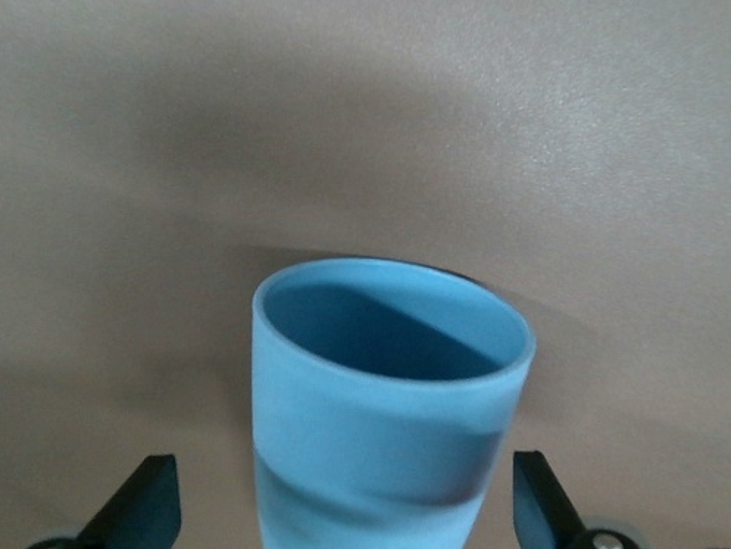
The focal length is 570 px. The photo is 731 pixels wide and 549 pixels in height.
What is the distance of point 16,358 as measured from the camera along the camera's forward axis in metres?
0.203

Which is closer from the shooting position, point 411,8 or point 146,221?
point 411,8

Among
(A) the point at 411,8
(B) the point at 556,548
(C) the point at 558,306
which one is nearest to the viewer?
(B) the point at 556,548

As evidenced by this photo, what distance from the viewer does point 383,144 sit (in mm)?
171

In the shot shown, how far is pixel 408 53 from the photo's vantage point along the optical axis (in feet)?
0.535

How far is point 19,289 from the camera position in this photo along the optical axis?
0.195m

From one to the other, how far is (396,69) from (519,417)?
12.1 cm

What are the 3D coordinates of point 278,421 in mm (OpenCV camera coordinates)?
(-22, 38, 150)

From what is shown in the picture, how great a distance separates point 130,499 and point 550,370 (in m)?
0.129

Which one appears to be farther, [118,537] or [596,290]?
[596,290]

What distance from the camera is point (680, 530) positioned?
20.1 cm

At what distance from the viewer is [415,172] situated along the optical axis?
0.567ft

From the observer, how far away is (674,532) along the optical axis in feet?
0.661

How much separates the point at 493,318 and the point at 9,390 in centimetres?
17.2

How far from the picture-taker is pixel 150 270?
0.621 feet

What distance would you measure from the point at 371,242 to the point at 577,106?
0.074 m

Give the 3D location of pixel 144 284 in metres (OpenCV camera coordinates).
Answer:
(-0.073, 0.003, 0.191)
